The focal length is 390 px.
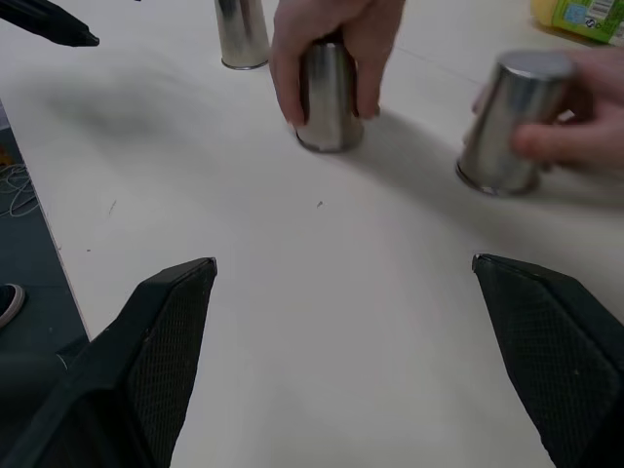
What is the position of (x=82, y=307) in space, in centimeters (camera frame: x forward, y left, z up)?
(22.4, 13.2, -4.4)

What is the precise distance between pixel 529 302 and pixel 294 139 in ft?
0.871

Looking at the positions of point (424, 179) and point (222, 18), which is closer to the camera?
point (424, 179)

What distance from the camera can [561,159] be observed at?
219 mm

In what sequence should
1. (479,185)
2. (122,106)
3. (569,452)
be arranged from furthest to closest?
(122,106) → (479,185) → (569,452)

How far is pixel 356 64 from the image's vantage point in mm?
263

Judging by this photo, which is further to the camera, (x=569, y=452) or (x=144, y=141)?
(x=144, y=141)

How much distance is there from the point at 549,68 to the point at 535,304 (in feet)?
0.643

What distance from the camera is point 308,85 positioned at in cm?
27.3

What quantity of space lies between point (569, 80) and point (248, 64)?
297mm

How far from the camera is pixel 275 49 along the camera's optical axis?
0.254m

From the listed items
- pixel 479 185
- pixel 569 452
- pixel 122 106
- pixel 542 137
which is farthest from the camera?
pixel 122 106

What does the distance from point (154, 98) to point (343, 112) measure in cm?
19.9

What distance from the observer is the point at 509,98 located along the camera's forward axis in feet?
0.740

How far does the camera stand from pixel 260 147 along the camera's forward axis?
0.315 m

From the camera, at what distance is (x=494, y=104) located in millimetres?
235

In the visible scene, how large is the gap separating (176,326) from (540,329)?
0.071m

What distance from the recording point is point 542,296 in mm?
74

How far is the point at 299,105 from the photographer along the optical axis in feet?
0.930

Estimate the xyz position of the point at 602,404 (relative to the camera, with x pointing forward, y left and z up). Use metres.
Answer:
(0.059, -0.045, -0.026)

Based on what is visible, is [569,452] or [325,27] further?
[325,27]

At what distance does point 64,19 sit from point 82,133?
0.090m

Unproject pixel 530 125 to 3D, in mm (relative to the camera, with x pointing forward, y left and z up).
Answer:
(227, -133, 65)
